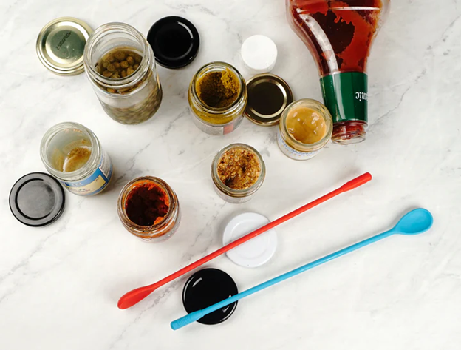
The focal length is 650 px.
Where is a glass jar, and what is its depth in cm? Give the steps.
Pixel: (130, 87)
Edges: (105, 24), (141, 122)
Apparent size = sqrt((141 - 105)**2 + (122 - 24)**2) = 104 px
Real size ~ 9.8 cm
Distance from the camera = focal length * real size / apparent size = 650 * 9.8 / 104 = 61.3 cm
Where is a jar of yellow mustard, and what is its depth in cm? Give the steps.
Pixel: (218, 98)
Edges: (217, 134), (218, 62)
Apparent size = sqrt((218 - 217)**2 + (134 - 62)**2) = 72 px
Real size ~ 7.0 cm
Distance from the camera = focal length * real size / apparent size = 650 * 7.0 / 72 = 63.2 cm
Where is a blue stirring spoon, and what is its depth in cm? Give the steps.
Pixel: (402, 228)
Edges: (171, 325), (431, 214)
Apparent size = sqrt((431 - 171)**2 + (325 - 214)**2) = 283 px
Real size ~ 29.4 cm
Distance from the camera = focal length * real size / apparent size = 650 * 29.4 / 283 = 67.5 cm
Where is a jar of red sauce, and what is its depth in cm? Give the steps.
Pixel: (149, 209)
Edges: (130, 181), (169, 237)
Apparent size = sqrt((169 - 130)**2 + (237 - 181)**2) = 68 px
Real size ~ 6.5 cm
Distance from the camera = focal length * real size / apparent size = 650 * 6.5 / 68 = 62.1 cm
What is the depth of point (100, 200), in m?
0.667
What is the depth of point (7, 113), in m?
0.672
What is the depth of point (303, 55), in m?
0.688
